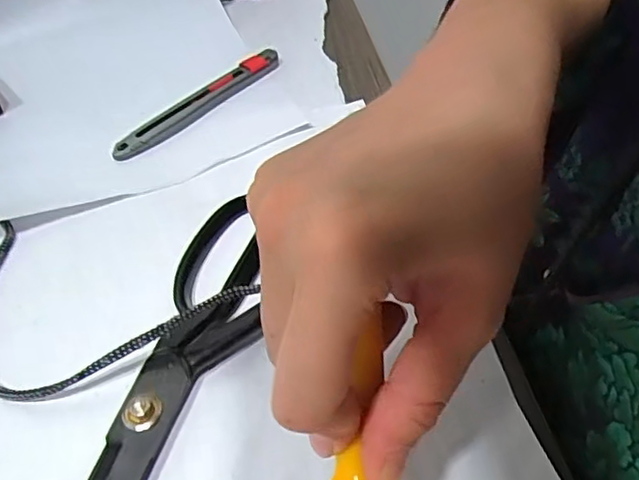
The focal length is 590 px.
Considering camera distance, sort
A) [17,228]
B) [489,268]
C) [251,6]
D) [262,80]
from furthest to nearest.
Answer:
1. [251,6]
2. [262,80]
3. [17,228]
4. [489,268]

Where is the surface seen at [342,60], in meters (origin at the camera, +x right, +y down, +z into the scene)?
(0.018, -0.137, 0.448)

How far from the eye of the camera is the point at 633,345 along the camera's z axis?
19.6 cm

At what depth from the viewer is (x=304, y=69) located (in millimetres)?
443

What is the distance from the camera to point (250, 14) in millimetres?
507

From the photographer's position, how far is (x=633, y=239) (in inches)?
8.02

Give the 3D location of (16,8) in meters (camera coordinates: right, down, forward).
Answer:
(-0.219, -0.167, 0.427)

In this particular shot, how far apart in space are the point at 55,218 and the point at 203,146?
0.098 m

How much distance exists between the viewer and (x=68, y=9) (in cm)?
44.2

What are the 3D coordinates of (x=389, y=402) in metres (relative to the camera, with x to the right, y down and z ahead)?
(0.021, 0.049, 0.177)

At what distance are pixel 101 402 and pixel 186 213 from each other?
11.8 centimetres

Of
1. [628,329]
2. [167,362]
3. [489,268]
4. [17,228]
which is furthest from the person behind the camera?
[17,228]

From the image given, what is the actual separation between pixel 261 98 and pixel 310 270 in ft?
0.957

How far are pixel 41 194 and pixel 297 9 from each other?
0.274 meters

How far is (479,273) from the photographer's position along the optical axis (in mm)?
163

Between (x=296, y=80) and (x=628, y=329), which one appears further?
(x=296, y=80)

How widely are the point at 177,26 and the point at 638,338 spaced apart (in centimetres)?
41.7

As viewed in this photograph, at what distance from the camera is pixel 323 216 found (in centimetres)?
14.9

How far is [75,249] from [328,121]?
0.182 meters

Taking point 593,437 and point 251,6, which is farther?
point 251,6

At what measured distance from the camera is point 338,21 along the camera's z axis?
490 mm

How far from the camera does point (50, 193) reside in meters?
0.341

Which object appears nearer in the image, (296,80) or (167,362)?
(167,362)
